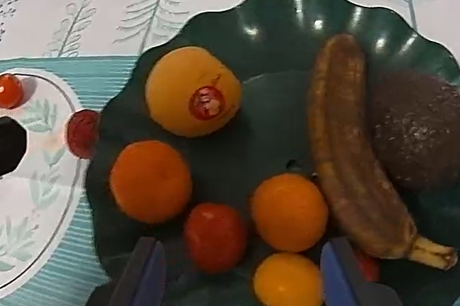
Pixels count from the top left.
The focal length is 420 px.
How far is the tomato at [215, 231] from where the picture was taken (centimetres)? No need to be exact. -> 21
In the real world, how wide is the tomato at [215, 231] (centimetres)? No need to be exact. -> 3
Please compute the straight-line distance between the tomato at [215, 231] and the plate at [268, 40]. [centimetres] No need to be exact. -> 14
